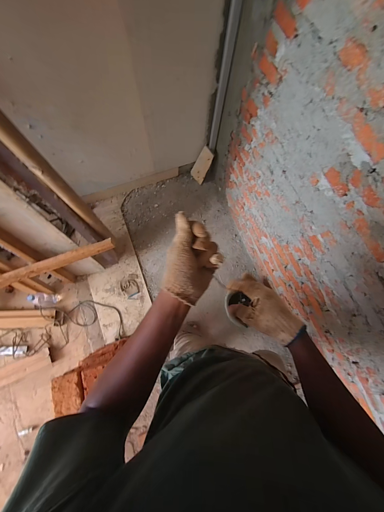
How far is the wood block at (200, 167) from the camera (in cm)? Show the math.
Opposite edges: (209, 149), (194, 180)
Real span ≈ 25.3 cm
Span in the image = √((209 - 194)² + (180 - 149)²) = 34 px
Focal length ≈ 220 px
Distance from the camera = focal length · real span / span in the image = 220 · 25.3 / 34 = 163.7 cm
